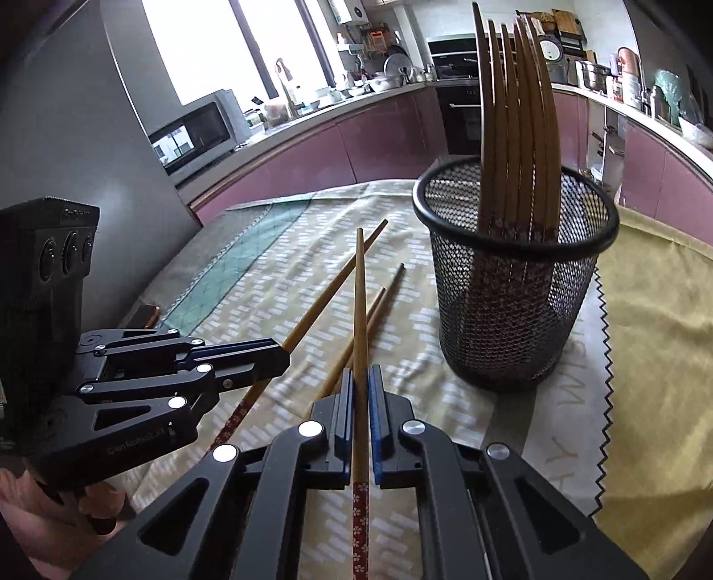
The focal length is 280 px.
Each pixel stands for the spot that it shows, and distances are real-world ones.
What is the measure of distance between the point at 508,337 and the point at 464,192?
74 millimetres

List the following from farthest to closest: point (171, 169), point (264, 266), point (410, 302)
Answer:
1. point (171, 169)
2. point (264, 266)
3. point (410, 302)

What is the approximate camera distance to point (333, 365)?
0.582 feet

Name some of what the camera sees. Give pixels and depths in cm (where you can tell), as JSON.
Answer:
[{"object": "black mesh cup", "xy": [512, 276]}, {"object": "microwave", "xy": [195, 128], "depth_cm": 63.9}, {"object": "yellow cloth", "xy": [655, 321]}]

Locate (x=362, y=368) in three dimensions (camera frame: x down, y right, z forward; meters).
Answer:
(0.027, 0.002, 0.122)

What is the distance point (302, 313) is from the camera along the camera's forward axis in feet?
0.72

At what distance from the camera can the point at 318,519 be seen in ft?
0.36

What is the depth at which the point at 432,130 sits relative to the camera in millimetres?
1885

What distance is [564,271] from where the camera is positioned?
70mm

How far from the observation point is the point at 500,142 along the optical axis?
0.341 ft

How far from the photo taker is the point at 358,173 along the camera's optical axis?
115.4 centimetres

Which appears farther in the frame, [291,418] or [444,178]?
[291,418]

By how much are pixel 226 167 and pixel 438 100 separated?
195.4 cm

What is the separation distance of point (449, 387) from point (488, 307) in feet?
0.21

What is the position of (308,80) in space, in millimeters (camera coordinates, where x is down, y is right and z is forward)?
(-1804, -390, 1573)

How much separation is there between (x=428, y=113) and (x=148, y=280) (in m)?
2.28

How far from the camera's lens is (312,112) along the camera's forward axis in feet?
4.29

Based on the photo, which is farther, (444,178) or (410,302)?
(410,302)
